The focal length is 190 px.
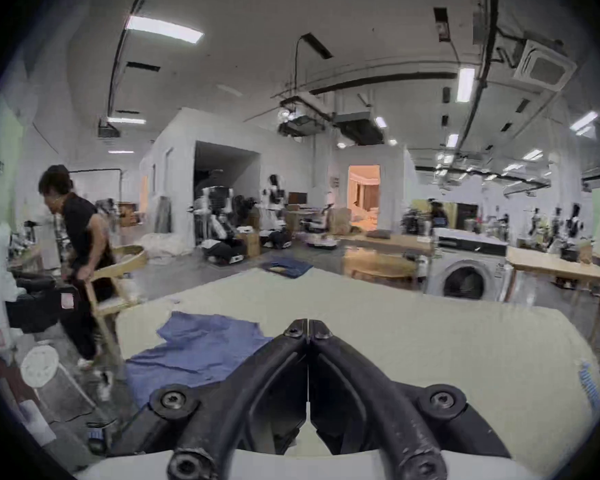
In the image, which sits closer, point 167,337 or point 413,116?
point 167,337

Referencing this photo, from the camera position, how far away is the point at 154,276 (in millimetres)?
2380

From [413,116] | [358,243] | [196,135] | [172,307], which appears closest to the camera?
[172,307]

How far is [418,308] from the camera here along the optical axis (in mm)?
749

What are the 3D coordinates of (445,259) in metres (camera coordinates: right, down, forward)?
(1.028, 0.143, 1.116)

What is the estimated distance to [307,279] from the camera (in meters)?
1.092

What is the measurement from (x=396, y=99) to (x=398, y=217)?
172.16 inches

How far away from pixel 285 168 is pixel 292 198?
3.246 feet

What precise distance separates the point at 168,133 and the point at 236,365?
529.5cm

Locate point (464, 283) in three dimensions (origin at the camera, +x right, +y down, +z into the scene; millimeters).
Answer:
(1201, 330, 1065)

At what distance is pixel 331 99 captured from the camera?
5130mm

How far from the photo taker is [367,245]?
5.091 ft

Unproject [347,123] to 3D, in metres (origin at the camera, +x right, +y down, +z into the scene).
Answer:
(1.309, -3.226, 4.669)

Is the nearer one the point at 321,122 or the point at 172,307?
the point at 172,307

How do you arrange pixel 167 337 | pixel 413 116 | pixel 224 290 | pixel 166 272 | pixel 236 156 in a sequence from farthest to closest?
1. pixel 413 116
2. pixel 236 156
3. pixel 166 272
4. pixel 224 290
5. pixel 167 337

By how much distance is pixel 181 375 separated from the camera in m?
0.370

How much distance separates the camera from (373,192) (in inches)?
242.31

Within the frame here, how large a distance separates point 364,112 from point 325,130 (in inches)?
69.99

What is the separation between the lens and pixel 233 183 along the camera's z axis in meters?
5.550

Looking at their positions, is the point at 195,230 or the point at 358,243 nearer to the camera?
the point at 358,243

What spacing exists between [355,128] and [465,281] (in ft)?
16.683

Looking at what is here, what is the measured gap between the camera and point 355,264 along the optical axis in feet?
6.021

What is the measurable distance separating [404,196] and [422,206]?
1.139m
